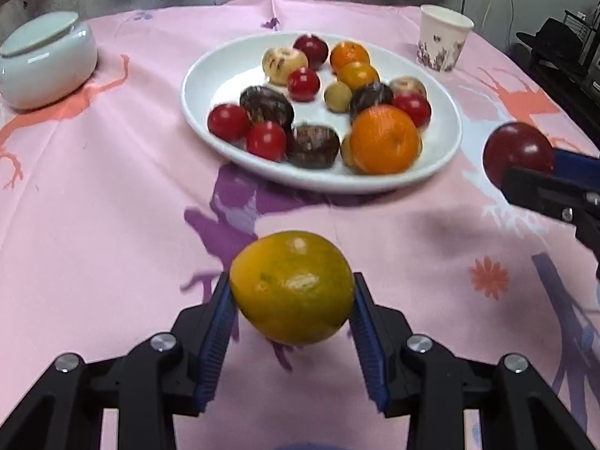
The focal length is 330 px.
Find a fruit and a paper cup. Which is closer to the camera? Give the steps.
Fruit: pixel (291, 282), depth ≈ 9.4 cm
Paper cup: pixel (444, 31), depth ≈ 33.7 cm
Comparison: 9.4 < 33.7
Closer: fruit
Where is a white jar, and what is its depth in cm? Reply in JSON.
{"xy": [47, 58], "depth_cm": 26.5}
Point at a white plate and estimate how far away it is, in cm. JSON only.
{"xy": [216, 80], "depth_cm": 30.7}
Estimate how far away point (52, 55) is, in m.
0.268
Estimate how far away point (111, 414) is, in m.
0.125
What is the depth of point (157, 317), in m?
0.167
